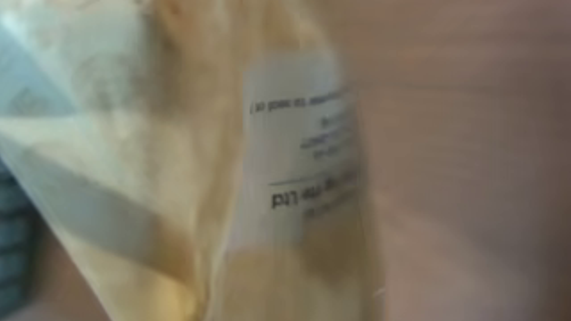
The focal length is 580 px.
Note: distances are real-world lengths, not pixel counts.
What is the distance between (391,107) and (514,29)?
0.213ft

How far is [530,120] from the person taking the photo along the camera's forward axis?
26.7 centimetres

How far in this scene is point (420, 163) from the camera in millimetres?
297

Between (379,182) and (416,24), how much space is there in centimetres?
8.1

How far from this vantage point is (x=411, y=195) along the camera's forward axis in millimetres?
299

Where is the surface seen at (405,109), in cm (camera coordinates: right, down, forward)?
(5.8, -2.5, 30.2)

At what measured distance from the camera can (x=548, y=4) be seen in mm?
264

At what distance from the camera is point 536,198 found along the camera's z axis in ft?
0.866

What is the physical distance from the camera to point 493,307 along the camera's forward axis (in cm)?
27.3

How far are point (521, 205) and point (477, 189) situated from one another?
20 mm

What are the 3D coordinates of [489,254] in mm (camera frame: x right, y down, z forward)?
(88, 41, 275)

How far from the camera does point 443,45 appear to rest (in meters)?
0.292

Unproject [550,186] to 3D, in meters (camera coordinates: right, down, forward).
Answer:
(0.107, 0.011, 0.261)

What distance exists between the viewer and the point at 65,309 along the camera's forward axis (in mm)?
500

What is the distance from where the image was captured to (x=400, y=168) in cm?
30.3

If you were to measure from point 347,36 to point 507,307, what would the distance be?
155 mm

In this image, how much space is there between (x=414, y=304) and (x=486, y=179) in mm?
69
